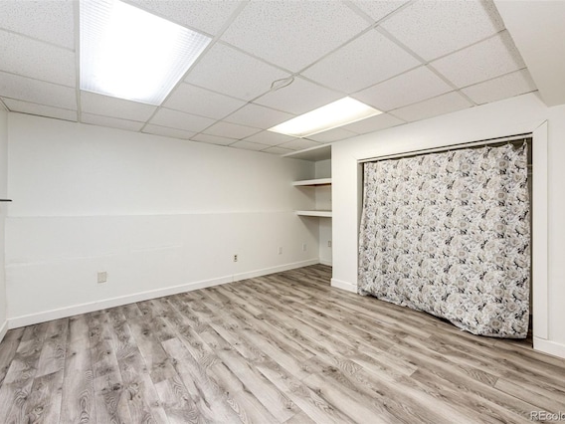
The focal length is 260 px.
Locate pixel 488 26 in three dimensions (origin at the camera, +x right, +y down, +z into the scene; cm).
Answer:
(116, -105, 148)

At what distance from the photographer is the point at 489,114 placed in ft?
8.44

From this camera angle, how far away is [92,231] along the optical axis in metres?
3.10

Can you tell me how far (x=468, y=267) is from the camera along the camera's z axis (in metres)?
2.76

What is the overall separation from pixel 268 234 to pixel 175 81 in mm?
3192

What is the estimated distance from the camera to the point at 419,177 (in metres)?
3.17

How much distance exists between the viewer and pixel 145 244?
3504 mm

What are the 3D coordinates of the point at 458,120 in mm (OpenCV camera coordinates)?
(1868, -970, 2784)

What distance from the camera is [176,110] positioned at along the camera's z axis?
2.72 m

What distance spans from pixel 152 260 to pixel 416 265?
3492mm

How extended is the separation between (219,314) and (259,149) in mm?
2848

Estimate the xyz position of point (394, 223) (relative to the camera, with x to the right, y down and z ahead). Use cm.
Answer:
(147, 15, 342)

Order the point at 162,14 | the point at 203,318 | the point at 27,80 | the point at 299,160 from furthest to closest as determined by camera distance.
1. the point at 299,160
2. the point at 203,318
3. the point at 27,80
4. the point at 162,14

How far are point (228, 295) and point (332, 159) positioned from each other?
2.64 meters

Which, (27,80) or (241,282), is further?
(241,282)

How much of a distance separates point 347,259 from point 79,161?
3843mm

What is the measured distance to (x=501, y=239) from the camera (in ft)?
8.35

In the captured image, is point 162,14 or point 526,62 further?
point 526,62

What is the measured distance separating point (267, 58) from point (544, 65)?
1.78 m

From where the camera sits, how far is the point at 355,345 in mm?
2394

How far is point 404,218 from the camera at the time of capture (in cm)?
332

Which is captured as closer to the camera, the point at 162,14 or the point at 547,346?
the point at 162,14

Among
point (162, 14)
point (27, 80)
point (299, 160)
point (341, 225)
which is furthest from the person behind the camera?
point (299, 160)
